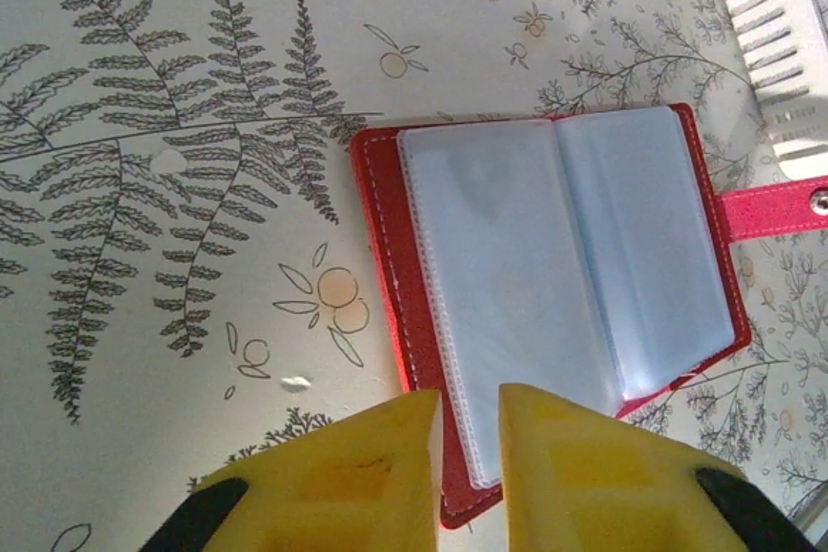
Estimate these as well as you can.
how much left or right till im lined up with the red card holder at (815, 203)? Right by 0.137 m.
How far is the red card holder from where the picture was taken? Approximately 0.216 m.
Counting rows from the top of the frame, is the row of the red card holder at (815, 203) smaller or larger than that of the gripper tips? Smaller.
